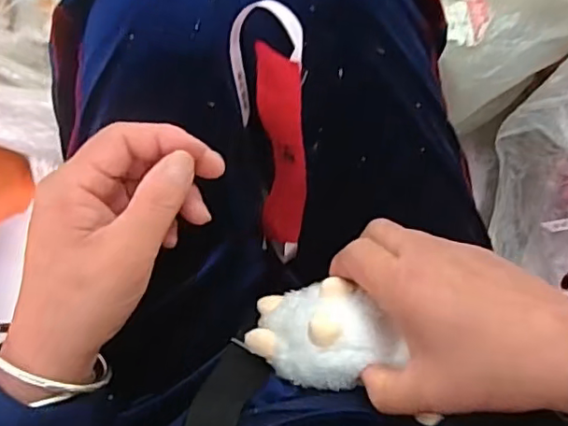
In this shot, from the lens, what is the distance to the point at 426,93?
0.360 metres

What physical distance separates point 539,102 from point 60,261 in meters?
0.468

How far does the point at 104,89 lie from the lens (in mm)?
345

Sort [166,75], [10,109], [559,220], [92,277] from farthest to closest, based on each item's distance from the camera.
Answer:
[10,109]
[559,220]
[166,75]
[92,277]

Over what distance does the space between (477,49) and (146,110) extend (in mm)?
363

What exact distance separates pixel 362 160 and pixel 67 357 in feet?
0.646

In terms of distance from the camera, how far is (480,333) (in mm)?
277

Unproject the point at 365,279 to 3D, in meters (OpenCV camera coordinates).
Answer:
(0.044, 0.036, 0.312)

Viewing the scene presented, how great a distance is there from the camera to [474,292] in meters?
0.285

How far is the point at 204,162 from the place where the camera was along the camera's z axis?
12.14 inches

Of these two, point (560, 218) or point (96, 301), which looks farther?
point (560, 218)

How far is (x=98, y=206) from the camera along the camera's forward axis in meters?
0.282

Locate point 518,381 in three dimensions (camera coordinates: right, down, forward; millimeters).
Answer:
(109, 78, 269)

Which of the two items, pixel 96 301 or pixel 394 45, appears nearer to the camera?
pixel 96 301

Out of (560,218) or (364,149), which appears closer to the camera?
(364,149)

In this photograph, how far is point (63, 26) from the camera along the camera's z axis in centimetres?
35.8

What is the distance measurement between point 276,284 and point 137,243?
16.4 centimetres

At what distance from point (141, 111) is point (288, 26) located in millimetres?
100

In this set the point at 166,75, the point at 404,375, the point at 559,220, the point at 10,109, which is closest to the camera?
the point at 404,375

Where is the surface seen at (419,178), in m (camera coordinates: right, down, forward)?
(0.085, -0.021, 0.360)

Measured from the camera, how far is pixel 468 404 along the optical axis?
0.926ft

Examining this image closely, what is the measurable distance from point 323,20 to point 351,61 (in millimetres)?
29

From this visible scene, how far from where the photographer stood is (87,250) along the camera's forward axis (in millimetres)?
270
